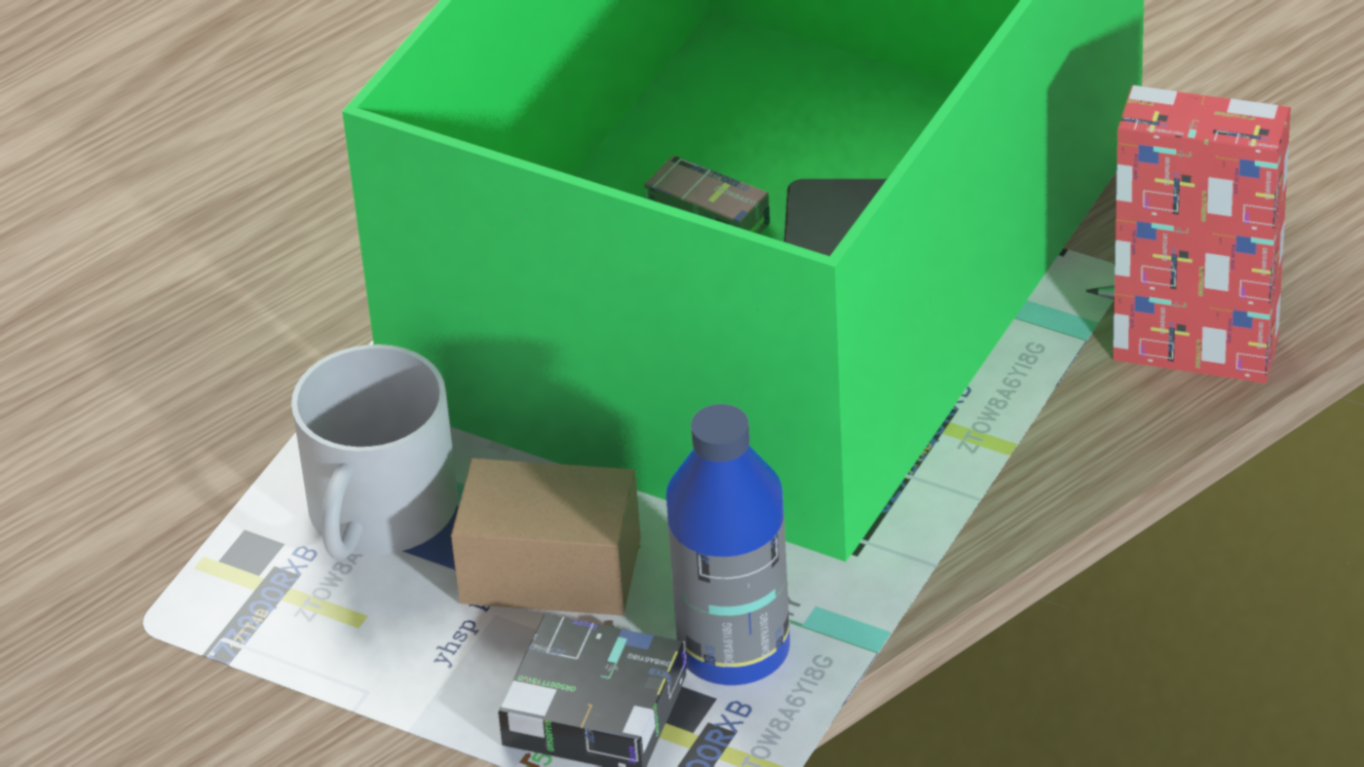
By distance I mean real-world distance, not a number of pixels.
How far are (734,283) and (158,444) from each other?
39.5 centimetres

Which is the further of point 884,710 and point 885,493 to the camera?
point 884,710

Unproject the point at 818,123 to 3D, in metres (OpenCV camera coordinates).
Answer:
(0.084, -0.160, 2.749)

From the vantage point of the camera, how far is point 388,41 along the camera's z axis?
9.299 feet

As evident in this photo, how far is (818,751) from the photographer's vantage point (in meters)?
3.49

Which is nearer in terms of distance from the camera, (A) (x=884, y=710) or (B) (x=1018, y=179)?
(B) (x=1018, y=179)

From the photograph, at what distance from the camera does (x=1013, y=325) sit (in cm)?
261.3

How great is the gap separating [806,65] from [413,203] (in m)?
0.41

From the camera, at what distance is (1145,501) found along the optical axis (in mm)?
2511

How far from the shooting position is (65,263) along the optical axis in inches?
106.16

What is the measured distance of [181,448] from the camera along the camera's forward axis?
2.58 metres

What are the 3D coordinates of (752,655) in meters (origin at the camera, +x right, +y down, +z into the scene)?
(0.038, 0.146, 2.404)

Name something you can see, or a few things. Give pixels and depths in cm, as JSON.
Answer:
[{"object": "bottle", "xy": [728, 554], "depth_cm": 234.8}]

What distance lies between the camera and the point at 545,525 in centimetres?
243.6

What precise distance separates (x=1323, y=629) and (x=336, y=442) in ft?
4.07

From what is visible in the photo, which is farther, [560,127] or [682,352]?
[560,127]

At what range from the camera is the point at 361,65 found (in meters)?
2.82

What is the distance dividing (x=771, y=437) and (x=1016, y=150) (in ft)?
0.76
